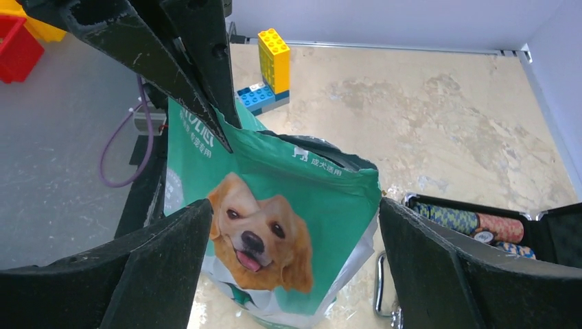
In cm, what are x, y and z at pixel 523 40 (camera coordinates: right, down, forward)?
(56.4, -32.0, 73.1)

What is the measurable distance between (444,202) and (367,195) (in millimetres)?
404

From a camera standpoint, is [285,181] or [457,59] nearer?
[285,181]

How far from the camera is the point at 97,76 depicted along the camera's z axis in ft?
2.136

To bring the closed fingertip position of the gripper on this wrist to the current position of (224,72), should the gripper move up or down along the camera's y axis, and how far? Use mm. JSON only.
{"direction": "up", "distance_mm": 74}

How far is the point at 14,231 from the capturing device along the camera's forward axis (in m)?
0.489

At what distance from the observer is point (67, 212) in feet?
1.658

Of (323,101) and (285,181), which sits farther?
(323,101)

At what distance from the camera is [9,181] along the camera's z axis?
20.95 inches

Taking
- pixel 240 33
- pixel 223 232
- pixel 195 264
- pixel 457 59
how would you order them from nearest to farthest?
pixel 195 264 → pixel 223 232 → pixel 457 59 → pixel 240 33

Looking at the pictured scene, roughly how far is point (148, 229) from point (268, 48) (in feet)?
1.543

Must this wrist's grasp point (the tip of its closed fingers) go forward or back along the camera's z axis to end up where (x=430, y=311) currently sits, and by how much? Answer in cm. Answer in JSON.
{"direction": "back", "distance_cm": 5.9}

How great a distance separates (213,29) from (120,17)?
0.120ft

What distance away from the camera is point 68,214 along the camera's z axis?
0.504 meters

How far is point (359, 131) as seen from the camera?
23.63 inches

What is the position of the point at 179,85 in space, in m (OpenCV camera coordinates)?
(-0.057, -0.041, 0.144)

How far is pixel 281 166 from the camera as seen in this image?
6.39 inches

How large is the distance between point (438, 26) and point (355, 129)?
14.21 inches

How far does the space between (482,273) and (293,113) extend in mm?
571

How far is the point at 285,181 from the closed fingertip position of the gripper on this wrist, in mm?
38

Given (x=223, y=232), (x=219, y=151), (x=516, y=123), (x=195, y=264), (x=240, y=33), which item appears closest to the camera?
(x=195, y=264)

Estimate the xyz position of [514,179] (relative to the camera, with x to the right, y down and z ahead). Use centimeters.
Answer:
(41.1, 2.0, 55.6)

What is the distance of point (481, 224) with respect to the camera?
18.39 inches

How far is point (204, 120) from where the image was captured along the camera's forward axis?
0.168m

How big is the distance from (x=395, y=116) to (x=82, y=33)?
23.42 inches

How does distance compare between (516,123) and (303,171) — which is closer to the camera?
(303,171)

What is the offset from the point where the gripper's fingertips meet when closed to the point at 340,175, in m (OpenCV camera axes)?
(0.023, -0.023, -0.003)
